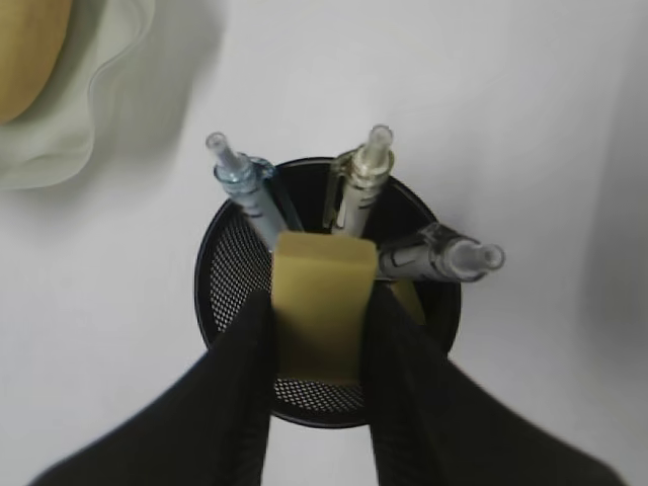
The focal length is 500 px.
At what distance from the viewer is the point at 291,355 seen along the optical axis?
0.376 ft

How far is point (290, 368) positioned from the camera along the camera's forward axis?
0.381 feet

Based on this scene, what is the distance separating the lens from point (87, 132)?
256 mm

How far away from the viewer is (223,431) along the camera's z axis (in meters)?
0.07

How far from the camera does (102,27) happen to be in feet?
0.86

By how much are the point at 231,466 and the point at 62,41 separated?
0.27 m

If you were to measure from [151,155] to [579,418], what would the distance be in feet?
0.79

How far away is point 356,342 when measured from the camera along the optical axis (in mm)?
112

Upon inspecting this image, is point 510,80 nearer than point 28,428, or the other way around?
point 510,80

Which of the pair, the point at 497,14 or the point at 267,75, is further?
the point at 267,75

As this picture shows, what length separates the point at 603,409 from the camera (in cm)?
22.0

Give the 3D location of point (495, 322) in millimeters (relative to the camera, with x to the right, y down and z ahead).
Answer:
(77, 45, 228)

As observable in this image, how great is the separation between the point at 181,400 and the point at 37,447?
0.28 m

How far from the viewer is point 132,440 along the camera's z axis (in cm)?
6.4

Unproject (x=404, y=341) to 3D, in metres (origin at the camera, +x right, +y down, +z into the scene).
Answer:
(0.014, 0.022, 0.092)

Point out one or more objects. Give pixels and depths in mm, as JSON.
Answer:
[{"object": "pen holder", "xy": [233, 273], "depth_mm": 181}]

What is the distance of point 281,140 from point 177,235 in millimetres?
74

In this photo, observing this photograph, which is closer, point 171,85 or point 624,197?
point 624,197
